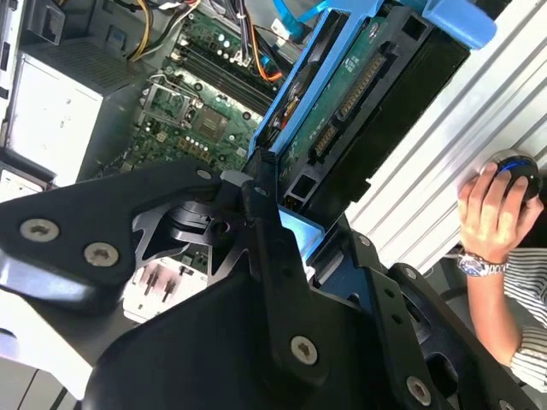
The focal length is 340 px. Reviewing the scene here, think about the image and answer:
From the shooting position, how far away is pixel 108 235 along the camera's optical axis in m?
0.072

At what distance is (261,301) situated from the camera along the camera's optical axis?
7.2cm

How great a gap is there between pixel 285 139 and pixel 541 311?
0.959m

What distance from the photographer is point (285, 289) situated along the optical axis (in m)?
0.075

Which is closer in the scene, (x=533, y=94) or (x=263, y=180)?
(x=263, y=180)

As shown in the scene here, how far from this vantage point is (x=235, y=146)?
49.4 centimetres

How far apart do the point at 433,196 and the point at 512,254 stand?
40.7 centimetres

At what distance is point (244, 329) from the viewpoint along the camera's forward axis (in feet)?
0.230

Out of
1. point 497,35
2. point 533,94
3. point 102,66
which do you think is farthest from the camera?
point 533,94

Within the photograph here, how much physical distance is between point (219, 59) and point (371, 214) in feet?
1.093

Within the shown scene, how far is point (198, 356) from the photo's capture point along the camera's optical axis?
6.1 cm

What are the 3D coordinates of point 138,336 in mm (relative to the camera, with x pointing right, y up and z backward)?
(-23, -23, -59)

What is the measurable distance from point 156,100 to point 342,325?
1.471ft

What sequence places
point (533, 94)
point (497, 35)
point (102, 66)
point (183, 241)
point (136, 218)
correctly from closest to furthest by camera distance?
1. point (136, 218)
2. point (183, 241)
3. point (102, 66)
4. point (497, 35)
5. point (533, 94)

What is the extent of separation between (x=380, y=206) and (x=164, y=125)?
35.6 centimetres

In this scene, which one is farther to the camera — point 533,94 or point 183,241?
point 533,94

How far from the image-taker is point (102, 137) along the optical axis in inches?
15.30

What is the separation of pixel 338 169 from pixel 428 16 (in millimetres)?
53

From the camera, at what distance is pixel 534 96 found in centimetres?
45.0

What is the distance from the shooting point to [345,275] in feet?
0.371

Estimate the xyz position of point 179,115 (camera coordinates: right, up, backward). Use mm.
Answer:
(-128, 122, -470)

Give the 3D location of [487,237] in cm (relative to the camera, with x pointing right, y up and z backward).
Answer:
(31.9, -5.0, -49.7)
